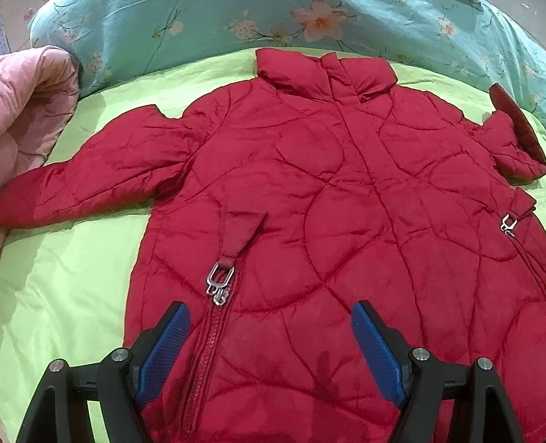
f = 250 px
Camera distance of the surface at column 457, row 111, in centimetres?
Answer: Roughly 30.2 centimetres.
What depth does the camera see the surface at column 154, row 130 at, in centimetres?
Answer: Roughly 25.0 centimetres.
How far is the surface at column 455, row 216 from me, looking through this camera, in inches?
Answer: Roughly 7.6 inches.
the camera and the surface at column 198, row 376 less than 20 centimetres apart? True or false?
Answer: True.
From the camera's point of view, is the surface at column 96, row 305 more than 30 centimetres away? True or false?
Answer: False.
